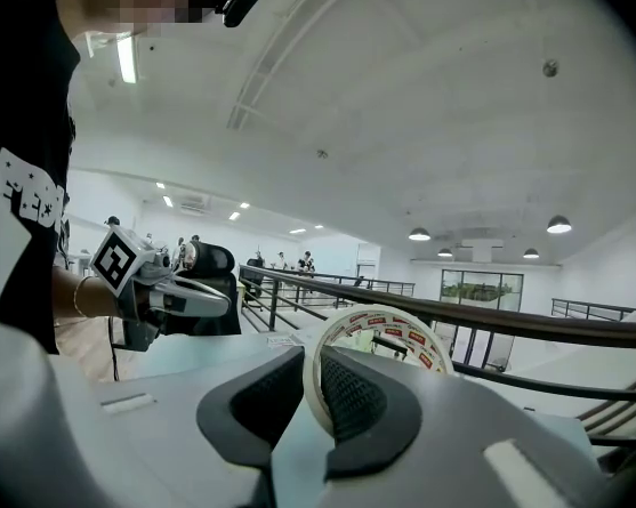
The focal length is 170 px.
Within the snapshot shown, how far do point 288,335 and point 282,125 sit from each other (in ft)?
10.936

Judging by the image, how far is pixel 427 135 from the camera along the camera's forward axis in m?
2.435

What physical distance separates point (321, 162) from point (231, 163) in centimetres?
192.0

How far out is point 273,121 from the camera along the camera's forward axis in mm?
2504

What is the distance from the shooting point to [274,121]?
2.498m

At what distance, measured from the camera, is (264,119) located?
250.1cm

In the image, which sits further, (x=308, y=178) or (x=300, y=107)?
(x=308, y=178)

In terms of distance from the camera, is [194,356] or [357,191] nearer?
[194,356]

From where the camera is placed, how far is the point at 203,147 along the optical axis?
96.78 inches

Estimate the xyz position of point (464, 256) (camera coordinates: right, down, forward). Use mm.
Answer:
(5572, 46, 5492)

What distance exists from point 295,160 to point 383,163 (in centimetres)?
188.2

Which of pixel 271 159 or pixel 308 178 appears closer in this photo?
pixel 271 159

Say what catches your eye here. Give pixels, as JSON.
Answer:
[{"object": "tape", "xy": [393, 327]}]

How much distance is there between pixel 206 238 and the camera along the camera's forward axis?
5.938m

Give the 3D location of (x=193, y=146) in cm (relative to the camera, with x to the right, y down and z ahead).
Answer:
(-216.7, -191.5, 236.2)

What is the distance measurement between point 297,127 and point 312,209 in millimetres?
1811

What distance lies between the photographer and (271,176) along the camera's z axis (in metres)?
3.290

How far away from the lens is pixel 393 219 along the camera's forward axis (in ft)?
18.253
